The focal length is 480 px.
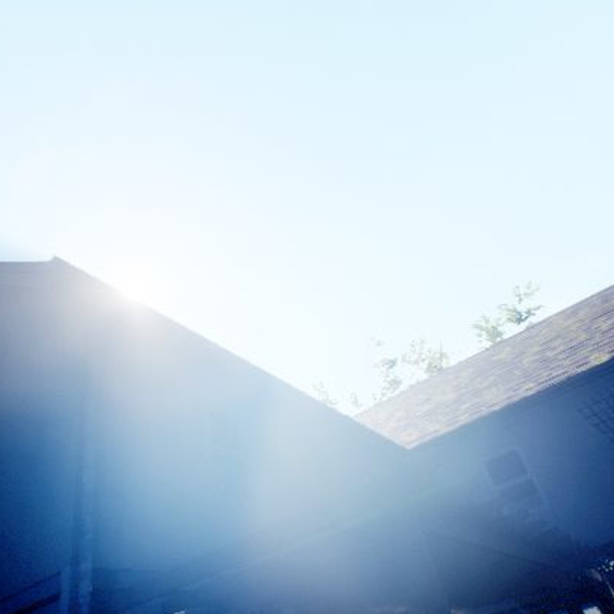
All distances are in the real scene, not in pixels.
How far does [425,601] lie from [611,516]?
32.5 feet

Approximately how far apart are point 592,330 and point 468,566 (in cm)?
1020

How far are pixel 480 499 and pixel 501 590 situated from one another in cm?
273

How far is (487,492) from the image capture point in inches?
464

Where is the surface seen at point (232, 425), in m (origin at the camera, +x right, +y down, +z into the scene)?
(-1.53, 2.42, 9.47)

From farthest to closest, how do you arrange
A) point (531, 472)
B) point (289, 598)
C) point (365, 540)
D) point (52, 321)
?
point (531, 472) > point (52, 321) > point (289, 598) > point (365, 540)

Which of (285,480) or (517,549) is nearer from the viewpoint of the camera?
(517,549)

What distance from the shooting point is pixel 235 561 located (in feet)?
11.6

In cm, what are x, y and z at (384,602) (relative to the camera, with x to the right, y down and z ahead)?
(121, 466, 728)

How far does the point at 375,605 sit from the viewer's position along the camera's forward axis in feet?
24.0

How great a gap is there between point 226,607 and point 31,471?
2.76m

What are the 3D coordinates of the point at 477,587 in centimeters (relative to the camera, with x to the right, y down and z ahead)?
(290, 484, 810)

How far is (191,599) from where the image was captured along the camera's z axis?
4.55 m

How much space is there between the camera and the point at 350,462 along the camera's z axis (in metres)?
10.5

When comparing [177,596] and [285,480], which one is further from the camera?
[285,480]

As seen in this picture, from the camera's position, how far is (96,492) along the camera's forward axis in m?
4.83

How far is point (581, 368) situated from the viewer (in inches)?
469

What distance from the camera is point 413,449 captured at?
1286 centimetres

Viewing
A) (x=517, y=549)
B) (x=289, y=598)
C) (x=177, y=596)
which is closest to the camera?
(x=177, y=596)

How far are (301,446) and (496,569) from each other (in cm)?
376

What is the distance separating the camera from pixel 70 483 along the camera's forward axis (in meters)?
4.74

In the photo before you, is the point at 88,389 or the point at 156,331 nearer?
the point at 88,389

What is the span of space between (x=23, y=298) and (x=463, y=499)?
7.29 metres
